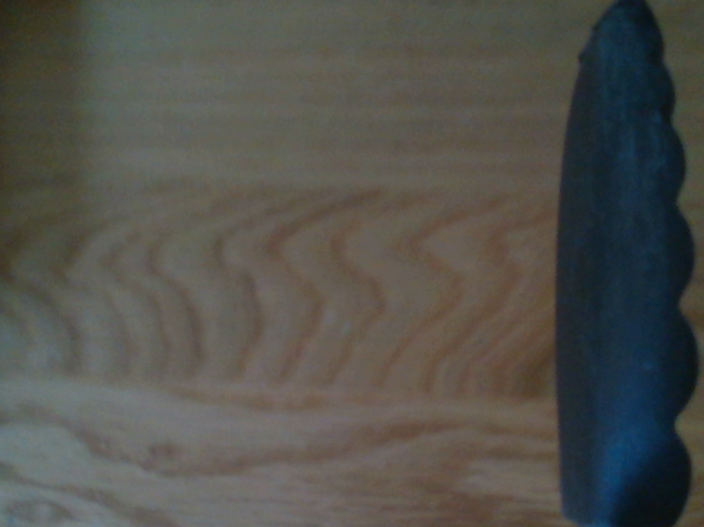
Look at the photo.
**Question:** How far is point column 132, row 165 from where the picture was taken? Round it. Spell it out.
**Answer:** Twenty-five centimetres

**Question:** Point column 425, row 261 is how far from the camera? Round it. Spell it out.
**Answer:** Twenty-four centimetres

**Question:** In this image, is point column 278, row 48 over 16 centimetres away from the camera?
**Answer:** Yes

